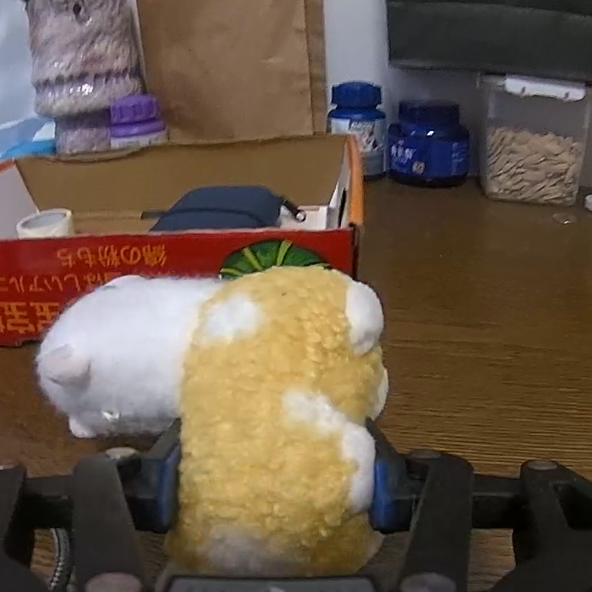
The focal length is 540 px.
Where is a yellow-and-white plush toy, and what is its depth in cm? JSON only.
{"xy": [281, 380], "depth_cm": 11.9}
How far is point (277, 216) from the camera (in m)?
0.342
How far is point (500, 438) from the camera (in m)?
0.210
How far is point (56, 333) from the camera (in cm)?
15.3
